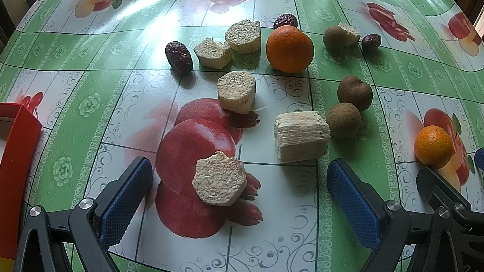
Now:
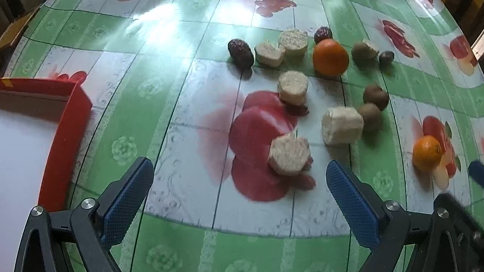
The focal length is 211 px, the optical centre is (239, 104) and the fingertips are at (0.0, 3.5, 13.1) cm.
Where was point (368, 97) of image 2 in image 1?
[343, 94]
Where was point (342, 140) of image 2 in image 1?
[298, 157]
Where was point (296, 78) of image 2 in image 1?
[238, 80]
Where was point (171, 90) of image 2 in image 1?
[107, 106]
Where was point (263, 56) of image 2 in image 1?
[202, 57]
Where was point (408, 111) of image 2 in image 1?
[404, 106]
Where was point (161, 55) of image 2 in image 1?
[104, 70]
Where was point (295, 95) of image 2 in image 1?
[235, 102]
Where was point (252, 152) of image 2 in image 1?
[181, 175]
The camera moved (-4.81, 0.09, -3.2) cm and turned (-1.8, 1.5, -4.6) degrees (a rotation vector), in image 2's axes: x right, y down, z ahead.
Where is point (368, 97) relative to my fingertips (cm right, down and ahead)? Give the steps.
Match in image 1: (343, 94)
Lens distortion: too large to triangulate
Depth by eye ≈ 16.3 cm
Right of the camera ≈ 11.5 cm
Down from the camera ≈ -0.6 cm
From the fingertips = (right, down, depth) − fingertips = (11.5, -0.6, 16.3) − (0.0, 3.5, 13.1) = (11.5, -4.1, 3.2) cm
Between the fingers? no
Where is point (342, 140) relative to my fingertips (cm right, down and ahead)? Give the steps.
Match in image 1: (298, 157)
Lens distortion: too large to triangulate
Depth by eye ≈ 14.0 cm
Right of the camera ≈ 7.5 cm
Down from the camera ≈ 2.7 cm
From the fingertips = (right, down, depth) − fingertips = (7.5, 2.7, 14.0) − (0.0, 3.5, 13.1) = (7.5, -0.8, 0.9) cm
Between the fingers? no
